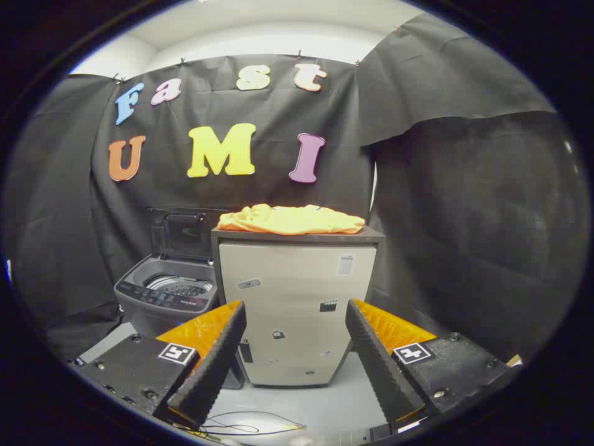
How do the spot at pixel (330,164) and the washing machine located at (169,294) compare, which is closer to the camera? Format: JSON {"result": "washing machine located at (169,294)"}
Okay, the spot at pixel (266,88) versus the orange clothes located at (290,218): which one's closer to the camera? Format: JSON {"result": "orange clothes located at (290,218)"}
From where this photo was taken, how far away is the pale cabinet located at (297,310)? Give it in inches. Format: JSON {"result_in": 17.4}
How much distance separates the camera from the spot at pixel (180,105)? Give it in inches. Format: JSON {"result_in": 31.5}
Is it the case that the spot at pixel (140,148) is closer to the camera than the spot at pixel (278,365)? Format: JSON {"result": false}
